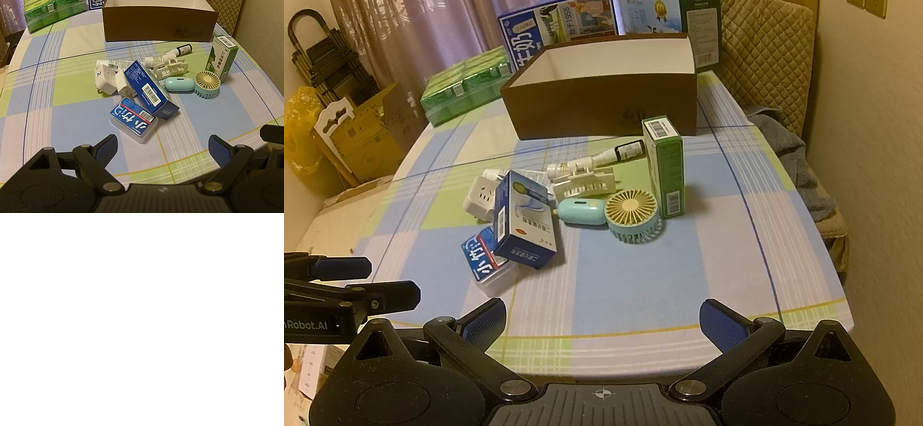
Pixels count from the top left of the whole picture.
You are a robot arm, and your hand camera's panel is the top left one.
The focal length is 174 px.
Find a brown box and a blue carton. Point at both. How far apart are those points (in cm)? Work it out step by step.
Brown box: at (158, 24), depth ≈ 47.9 cm
Blue carton: at (146, 89), depth ≈ 32.1 cm
Offset across the image ≈ 19.8 cm
Depth offset = 47.9 − 32.1 = 15.8 cm
Distance = √(offset across the image² + depth offset²) = √(19.8² + 15.8²) = 25.3 cm
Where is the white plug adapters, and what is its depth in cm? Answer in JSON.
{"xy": [106, 80], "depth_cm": 34.7}
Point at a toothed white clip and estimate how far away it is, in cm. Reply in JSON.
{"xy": [171, 68], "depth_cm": 41.8}
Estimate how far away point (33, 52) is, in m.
0.45
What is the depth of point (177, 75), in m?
0.44
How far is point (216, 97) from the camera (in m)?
0.41
